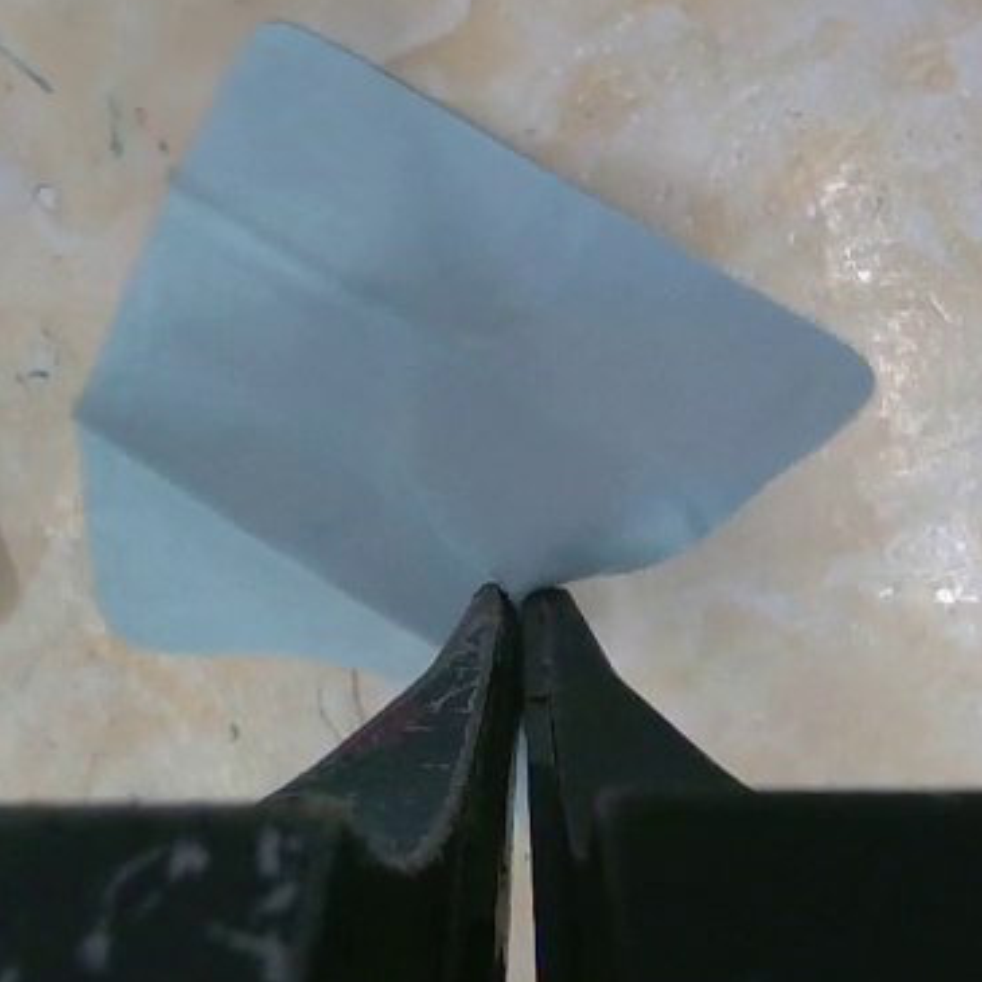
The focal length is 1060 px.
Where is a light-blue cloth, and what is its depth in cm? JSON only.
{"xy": [404, 372], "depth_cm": 17.5}
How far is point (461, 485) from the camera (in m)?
0.176
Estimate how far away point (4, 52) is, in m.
0.195
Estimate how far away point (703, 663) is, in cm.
21.7
